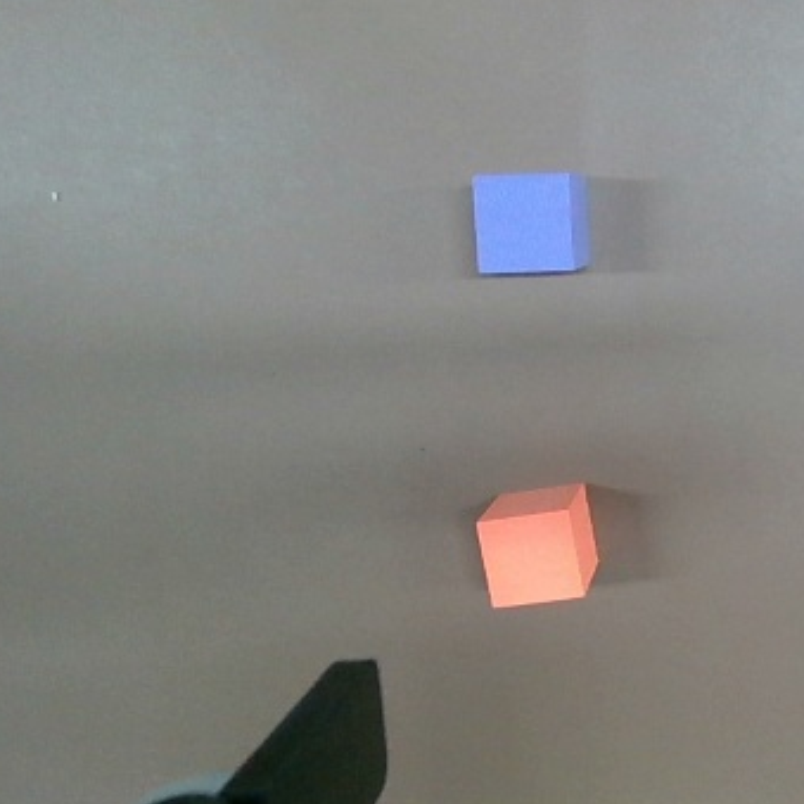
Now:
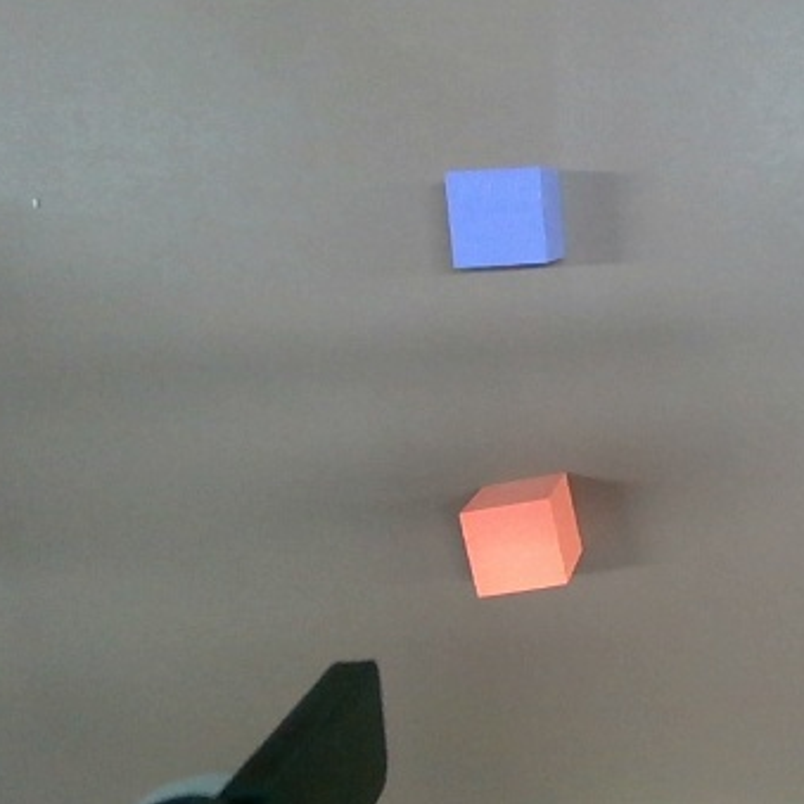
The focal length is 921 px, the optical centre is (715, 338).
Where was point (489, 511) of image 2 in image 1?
[506, 520]
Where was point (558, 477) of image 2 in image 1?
[576, 488]
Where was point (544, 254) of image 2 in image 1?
[570, 261]
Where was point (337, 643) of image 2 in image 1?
[346, 650]
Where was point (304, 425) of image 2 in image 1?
[321, 428]
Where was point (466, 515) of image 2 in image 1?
[482, 525]
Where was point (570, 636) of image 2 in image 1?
[584, 649]
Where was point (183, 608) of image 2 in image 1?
[192, 610]
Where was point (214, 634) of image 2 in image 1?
[223, 638]
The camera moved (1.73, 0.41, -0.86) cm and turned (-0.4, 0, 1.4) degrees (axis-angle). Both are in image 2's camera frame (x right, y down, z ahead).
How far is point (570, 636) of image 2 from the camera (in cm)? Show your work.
Same point in image 1: (584, 649)
Lens distortion: small
Without the rotation = (584, 649) rotated by (0.4, 0, -1.4) degrees = (592, 645)
Disparity in x = 592 - 570 = 22 px
Pixels from centre = 592 - 715 = -123 px
Depth = (focal length * move right - pixels from centre * move ahead) / disparity = (921 * 1.73 - (-123) * (-0.86)) / 22 = (1593.33 - 105.78) / 22 = 1487.55 / 22 = 67.6 cm
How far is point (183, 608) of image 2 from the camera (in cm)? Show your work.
Same point in image 1: (192, 610)
Lens distortion: small
Without the rotation = (192, 610) rotated by (0.4, 0, -1.4) degrees = (200, 616)
Disparity in x = 200 - 183 = 17 px
Pixels from centre = 200 - 715 = -515 px
Depth = (focal length * move right - pixels from centre * move ahead) / disparity = (921 * 1.73 - (-515) * (-0.86)) / 17 = (1593.33 - 442.9) / 17 = 1150.43 / 17 = 67.7 cm
